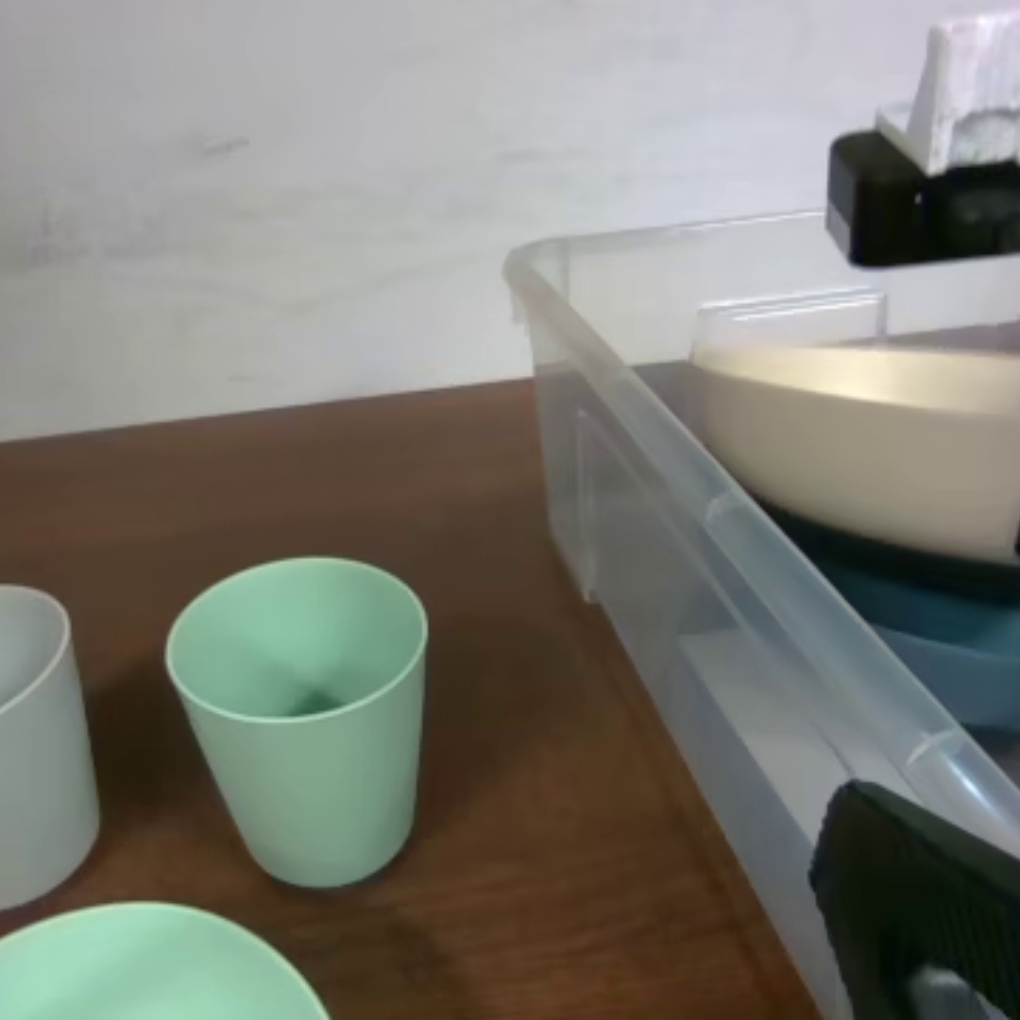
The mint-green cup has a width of 6.5 centimeters.
